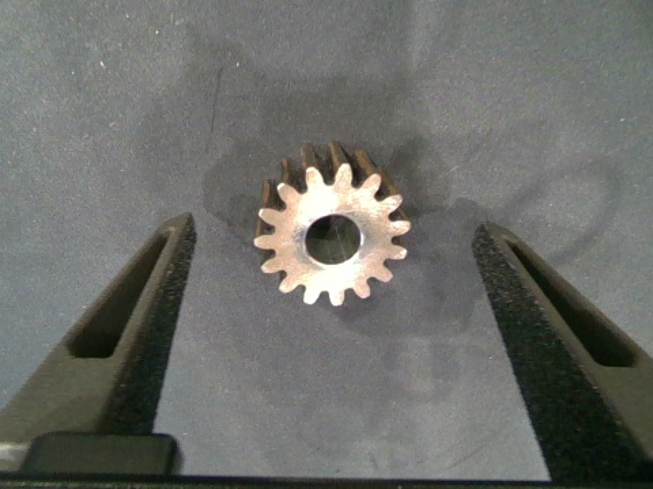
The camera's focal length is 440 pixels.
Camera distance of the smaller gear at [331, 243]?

Around 130mm.

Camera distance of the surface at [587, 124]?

Around 142mm.

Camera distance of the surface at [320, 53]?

Around 123mm.

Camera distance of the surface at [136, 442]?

Around 61mm.

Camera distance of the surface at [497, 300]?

Around 116mm.

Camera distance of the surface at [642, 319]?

Around 180mm.

